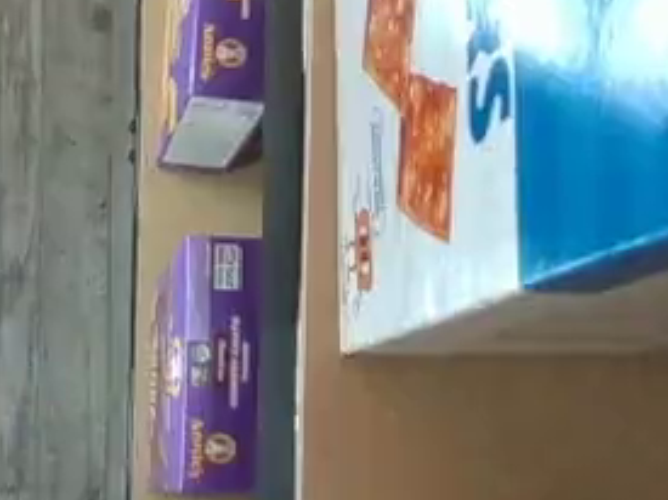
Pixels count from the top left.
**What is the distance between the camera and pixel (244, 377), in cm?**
78.4cm

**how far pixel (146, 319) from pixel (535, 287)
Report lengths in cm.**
79.6cm

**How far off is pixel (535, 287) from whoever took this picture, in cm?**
20.6cm

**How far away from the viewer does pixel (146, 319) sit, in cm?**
98.6cm

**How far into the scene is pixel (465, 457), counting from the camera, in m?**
0.341m

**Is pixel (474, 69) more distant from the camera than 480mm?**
no

